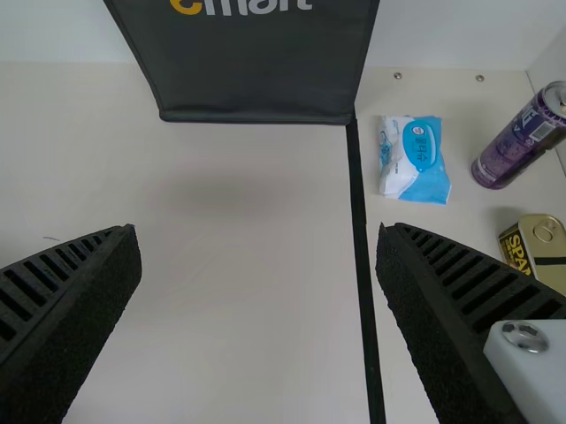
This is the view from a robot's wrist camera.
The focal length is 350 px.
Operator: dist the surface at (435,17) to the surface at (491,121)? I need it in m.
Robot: about 0.185 meters
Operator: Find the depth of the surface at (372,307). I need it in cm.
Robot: about 42.5 centimeters
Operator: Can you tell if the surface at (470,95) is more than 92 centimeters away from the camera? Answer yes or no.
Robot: no
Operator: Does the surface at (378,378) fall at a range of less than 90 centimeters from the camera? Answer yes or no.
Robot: yes
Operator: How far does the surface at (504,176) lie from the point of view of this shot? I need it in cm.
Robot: about 46.1 centimeters
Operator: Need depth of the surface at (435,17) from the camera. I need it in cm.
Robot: about 51.7 centimeters
